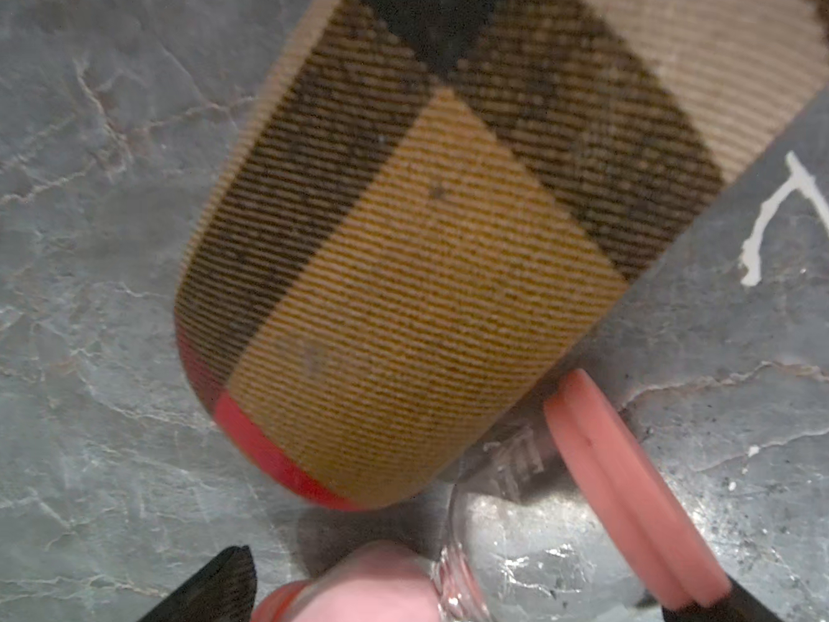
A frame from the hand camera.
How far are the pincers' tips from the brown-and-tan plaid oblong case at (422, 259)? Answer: ~7 cm
